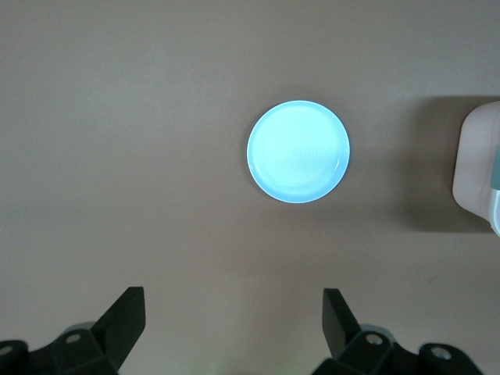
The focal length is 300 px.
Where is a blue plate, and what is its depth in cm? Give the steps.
Position in the image: (298, 151)
Edge pixels: (247, 151), (349, 151)
Span in pixels = 349 - 247 = 102 px
Actual span ≈ 18.6 cm
Distance = focal length × actual span / span in pixels = 300 × 18.6 / 102 = 54.7 cm
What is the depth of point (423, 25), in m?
0.520
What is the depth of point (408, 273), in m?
0.615
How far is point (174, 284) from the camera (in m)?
0.627
